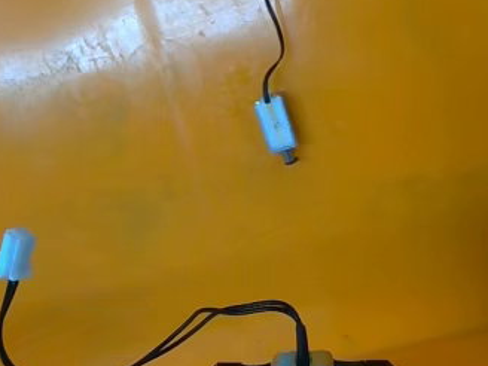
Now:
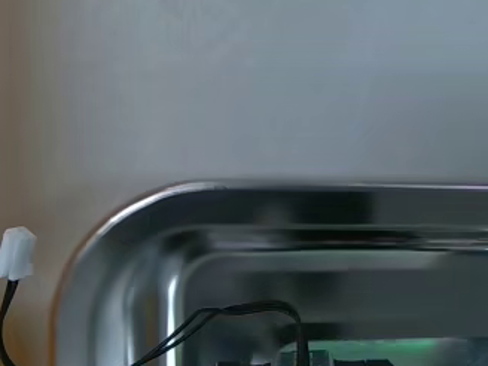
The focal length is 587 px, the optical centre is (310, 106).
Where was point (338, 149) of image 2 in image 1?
out of view
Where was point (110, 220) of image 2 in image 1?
out of view
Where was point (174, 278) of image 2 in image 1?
out of view
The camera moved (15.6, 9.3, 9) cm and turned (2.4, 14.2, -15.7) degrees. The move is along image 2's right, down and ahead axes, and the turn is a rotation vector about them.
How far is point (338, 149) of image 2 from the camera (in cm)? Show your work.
Same point in image 1: out of view, so can't triangulate
Depth: about 18.0 cm
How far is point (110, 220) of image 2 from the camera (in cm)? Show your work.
Same point in image 1: out of view, so can't triangulate
Depth: about 14.3 cm
